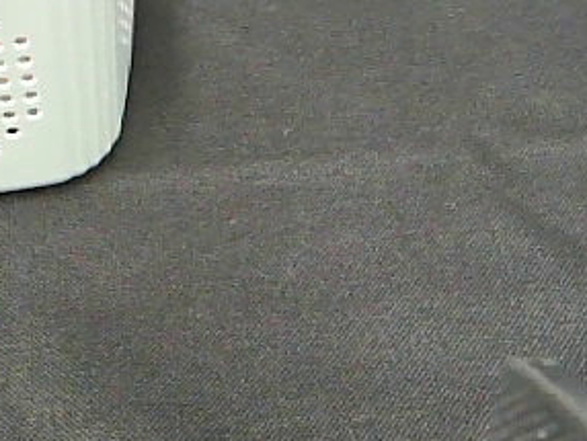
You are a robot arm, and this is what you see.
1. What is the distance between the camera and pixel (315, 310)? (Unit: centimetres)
43.4 centimetres
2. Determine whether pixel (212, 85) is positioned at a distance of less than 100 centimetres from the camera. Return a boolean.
true
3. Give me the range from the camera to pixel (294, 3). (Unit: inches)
21.9 inches
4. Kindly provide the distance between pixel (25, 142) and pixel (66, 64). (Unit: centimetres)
4.6 centimetres
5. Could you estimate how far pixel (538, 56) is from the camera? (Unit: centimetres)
53.9 centimetres
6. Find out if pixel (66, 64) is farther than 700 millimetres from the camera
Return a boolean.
false
